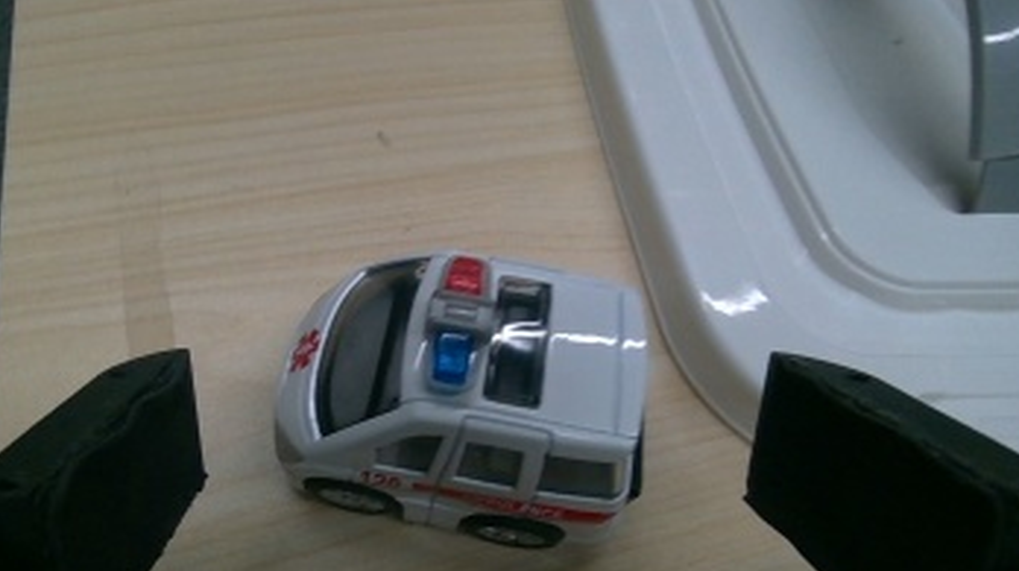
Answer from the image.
is the small white toy ambulance thinner than 2.9 centimeters across
Return a boolean.
False
Which is nearest the camera out of the small white toy ambulance and the lid?
The small white toy ambulance
